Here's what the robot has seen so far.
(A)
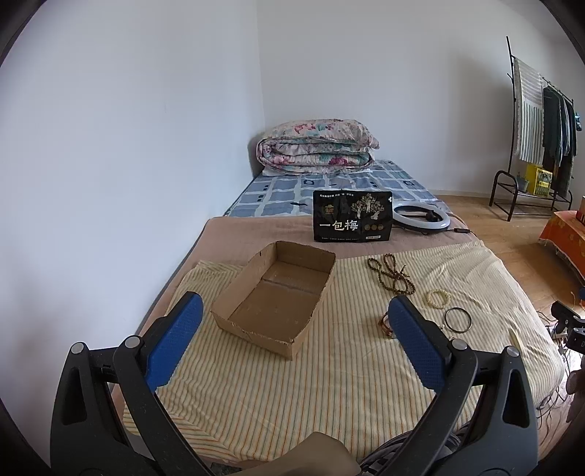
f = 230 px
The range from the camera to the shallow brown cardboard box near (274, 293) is 48.2 cm.
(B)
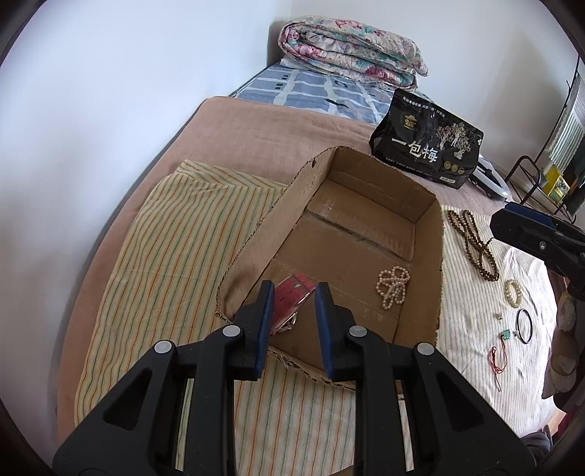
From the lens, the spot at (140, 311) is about 17.9 cm away.
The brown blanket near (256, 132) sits 39.7 cm from the camera.
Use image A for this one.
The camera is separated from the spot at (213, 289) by 49.7 cm.
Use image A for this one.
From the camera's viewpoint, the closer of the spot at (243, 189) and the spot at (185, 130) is the spot at (185, 130).
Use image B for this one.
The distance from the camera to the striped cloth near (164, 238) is 22.8 cm.
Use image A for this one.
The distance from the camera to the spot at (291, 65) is 139.8 cm.
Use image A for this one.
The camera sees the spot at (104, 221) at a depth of 33.1 cm.
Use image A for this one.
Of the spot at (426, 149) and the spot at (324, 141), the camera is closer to the spot at (324, 141).
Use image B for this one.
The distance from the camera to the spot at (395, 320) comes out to 20.7 cm.
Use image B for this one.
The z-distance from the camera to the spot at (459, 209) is 35.0 cm.
